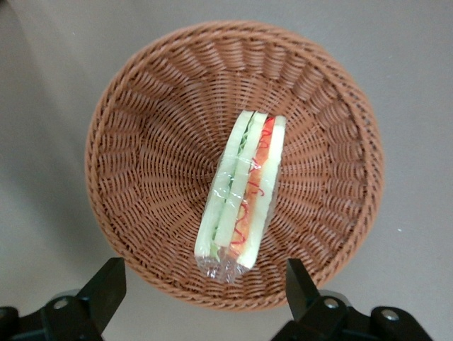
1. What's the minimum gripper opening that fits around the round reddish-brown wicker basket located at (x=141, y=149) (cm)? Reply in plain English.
The width across the round reddish-brown wicker basket located at (x=141, y=149) works out to 29.1 centimetres.
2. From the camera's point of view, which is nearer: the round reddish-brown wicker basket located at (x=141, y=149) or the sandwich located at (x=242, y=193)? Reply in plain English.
From the camera's viewpoint, the closer of the round reddish-brown wicker basket located at (x=141, y=149) and the sandwich located at (x=242, y=193) is the sandwich.
